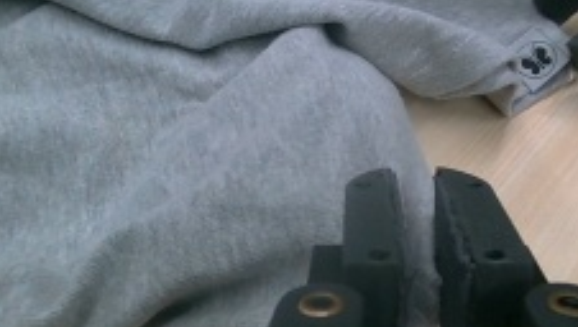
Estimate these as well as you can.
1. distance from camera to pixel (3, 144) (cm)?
17.7 cm
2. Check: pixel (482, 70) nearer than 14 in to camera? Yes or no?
Yes
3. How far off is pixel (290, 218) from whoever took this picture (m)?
0.137 m
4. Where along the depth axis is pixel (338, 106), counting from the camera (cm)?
16.1 cm
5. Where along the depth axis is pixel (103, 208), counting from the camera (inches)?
6.7 in
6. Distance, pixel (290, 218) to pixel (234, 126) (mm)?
41 mm
